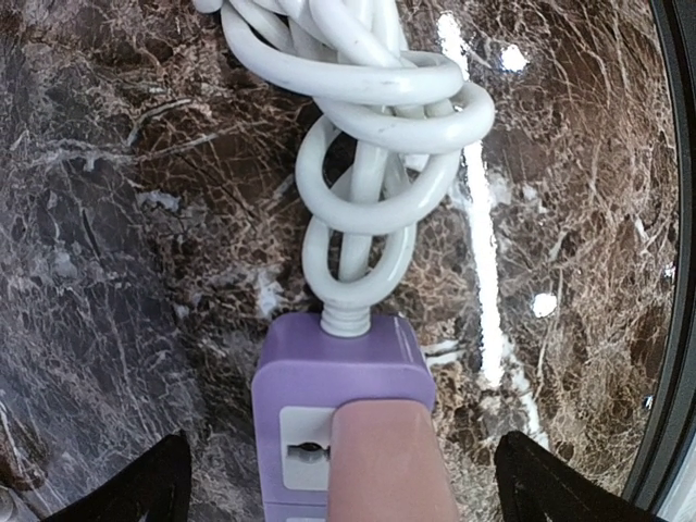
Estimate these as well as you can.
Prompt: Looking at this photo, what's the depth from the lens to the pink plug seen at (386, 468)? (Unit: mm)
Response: 67 mm

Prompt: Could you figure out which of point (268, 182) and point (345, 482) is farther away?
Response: point (268, 182)

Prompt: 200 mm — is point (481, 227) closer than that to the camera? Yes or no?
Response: yes

